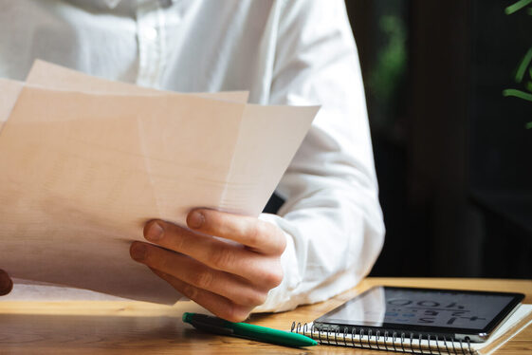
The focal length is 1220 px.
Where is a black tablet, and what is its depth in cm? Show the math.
Location: (422, 312)
Edges: (315, 321), (521, 301)
Apparent size = sqrt((521 - 315)^2 + (321 - 301)^2) = 207 px
Real size ≈ 18.9 cm
Distance from the camera = focal length * real size / apparent size = 1220 * 18.9 / 207 = 111.4 cm
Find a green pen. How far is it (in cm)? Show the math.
Location: (247, 331)
Edges: (182, 318), (317, 345)
Apparent size = sqrt((317 - 182)^2 + (345 - 318)^2) = 138 px
Real size ≈ 12.3 cm
Distance from the camera = focal length * real size / apparent size = 1220 * 12.3 / 138 = 108.7 cm
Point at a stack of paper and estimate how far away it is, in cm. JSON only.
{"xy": [72, 168], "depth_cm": 96.2}
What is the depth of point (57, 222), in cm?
101.5
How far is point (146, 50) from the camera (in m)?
1.527
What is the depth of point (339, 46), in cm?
143.3
